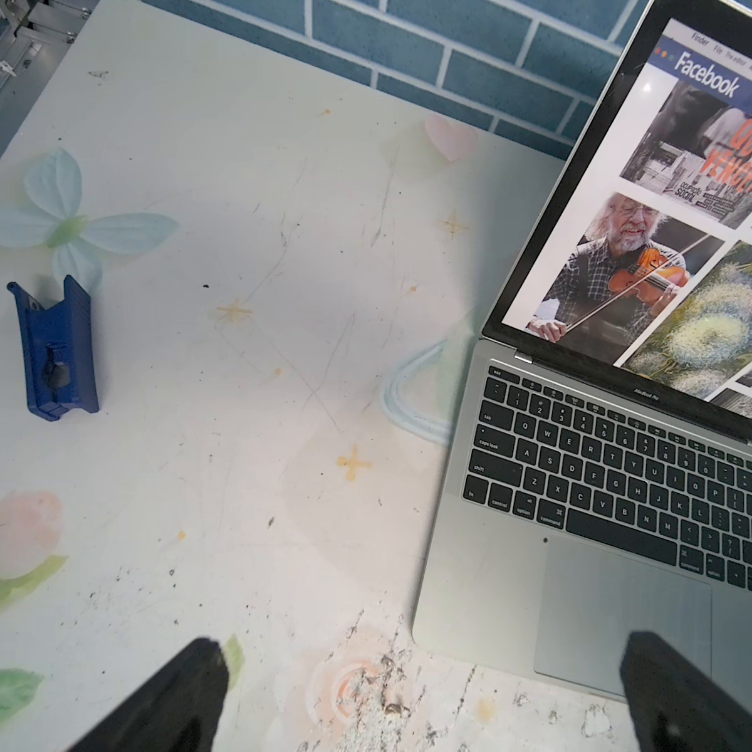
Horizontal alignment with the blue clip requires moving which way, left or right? Left.
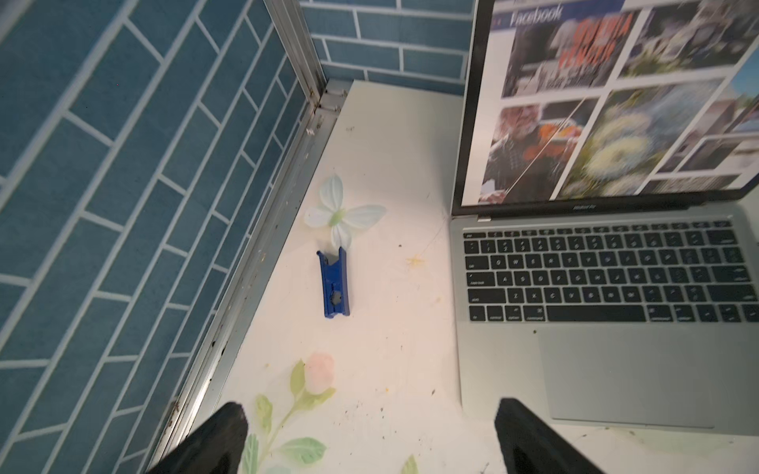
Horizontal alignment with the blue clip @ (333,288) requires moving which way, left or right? Left.
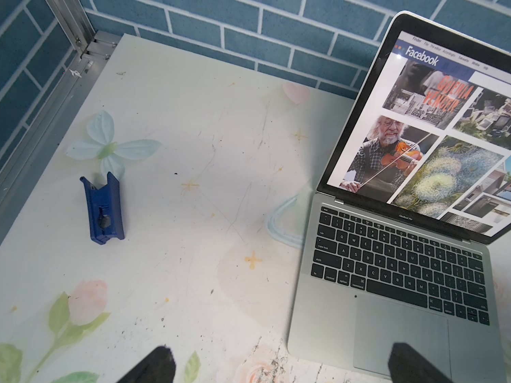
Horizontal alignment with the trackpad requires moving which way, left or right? Right.
